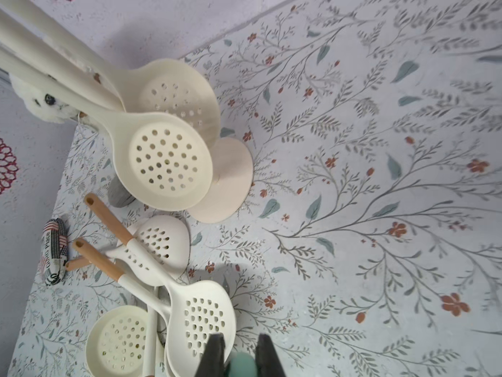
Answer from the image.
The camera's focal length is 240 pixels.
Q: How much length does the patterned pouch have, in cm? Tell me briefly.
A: Around 15.7 centimeters, longest side.
